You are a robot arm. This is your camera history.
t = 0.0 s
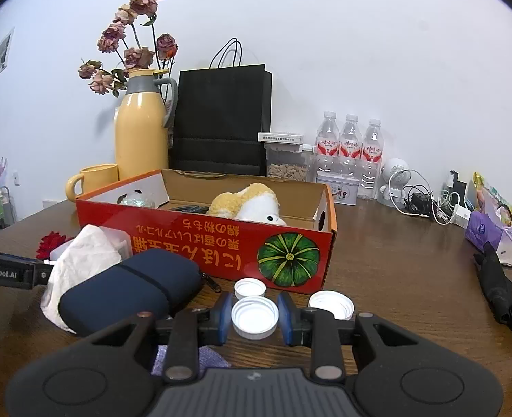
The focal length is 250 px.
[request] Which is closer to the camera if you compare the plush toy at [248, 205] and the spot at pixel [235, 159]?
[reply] the plush toy at [248, 205]
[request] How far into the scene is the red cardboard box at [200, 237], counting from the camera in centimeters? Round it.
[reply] 25 centimeters
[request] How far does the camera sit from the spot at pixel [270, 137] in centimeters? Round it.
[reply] 57 centimeters
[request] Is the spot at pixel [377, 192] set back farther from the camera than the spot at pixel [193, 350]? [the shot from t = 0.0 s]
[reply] yes
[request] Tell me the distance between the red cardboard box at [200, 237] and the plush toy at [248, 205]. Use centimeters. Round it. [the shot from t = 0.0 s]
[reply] 9 centimeters
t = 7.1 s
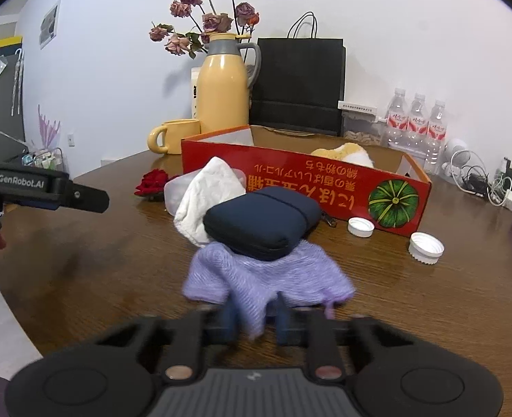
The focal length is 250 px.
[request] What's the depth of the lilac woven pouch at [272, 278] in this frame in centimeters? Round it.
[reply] 16 centimeters
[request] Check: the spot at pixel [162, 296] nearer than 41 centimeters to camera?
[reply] yes
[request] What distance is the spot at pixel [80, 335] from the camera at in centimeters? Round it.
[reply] 13 centimeters
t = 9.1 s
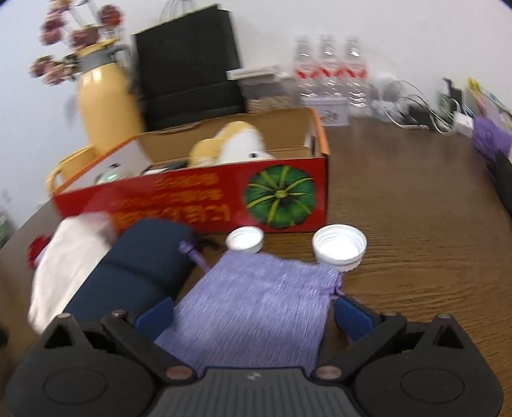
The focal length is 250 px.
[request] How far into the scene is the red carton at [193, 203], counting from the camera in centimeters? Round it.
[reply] 22 centimeters
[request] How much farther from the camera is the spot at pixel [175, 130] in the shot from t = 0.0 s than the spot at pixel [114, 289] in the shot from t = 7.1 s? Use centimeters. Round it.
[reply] 50 centimeters
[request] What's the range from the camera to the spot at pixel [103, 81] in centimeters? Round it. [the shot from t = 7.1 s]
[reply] 104 centimeters
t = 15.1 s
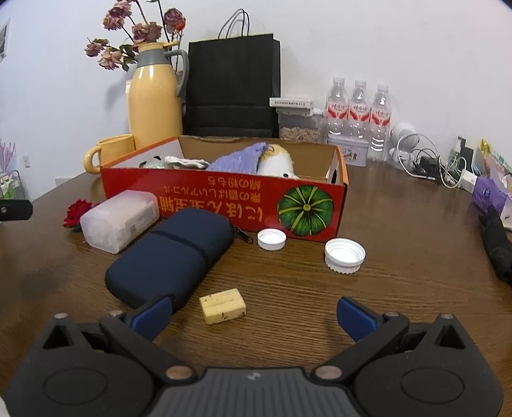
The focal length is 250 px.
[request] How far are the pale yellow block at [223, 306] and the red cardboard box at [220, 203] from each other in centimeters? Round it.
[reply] 14 centimeters
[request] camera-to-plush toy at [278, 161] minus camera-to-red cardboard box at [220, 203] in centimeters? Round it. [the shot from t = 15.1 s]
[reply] 6 centimeters
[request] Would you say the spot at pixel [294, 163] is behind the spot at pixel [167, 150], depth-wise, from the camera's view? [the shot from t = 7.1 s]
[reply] no
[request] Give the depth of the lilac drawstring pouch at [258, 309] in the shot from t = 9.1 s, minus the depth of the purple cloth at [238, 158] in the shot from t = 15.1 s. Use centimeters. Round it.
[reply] -24 centimeters
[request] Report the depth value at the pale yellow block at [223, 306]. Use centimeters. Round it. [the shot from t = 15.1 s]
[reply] 17 centimeters
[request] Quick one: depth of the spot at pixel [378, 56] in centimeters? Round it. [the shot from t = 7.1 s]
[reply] 59 centimeters
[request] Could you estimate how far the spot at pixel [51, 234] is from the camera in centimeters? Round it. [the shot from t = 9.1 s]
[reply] 32 centimeters
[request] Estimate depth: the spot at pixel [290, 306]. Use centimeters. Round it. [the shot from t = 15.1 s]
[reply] 19 centimeters
